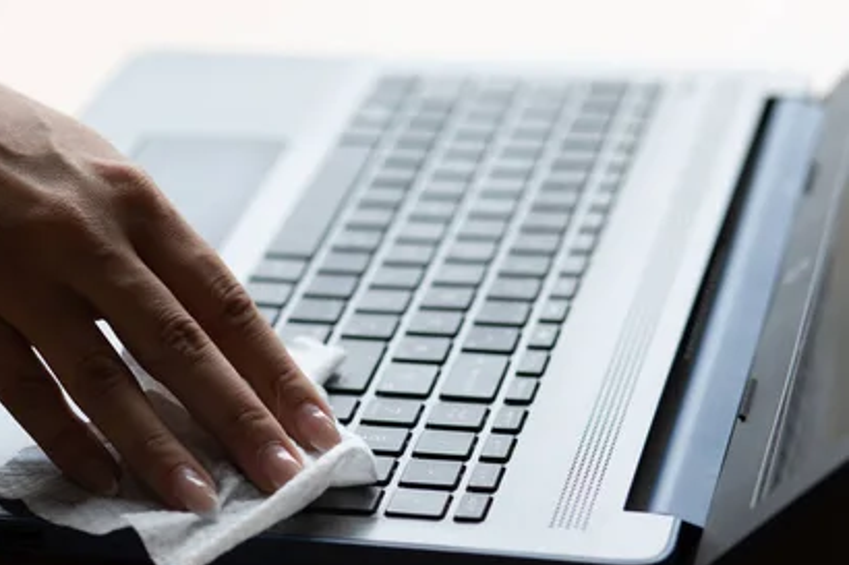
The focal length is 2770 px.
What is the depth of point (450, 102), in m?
1.13
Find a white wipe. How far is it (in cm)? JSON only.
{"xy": [181, 526], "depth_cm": 83.5}
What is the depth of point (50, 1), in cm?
133.4
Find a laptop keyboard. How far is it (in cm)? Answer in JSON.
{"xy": [448, 272], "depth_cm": 98.2}
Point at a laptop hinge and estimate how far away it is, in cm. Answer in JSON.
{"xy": [727, 319], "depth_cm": 93.5}
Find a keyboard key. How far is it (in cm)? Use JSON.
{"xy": [319, 203], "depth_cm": 104.5}
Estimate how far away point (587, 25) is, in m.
1.24
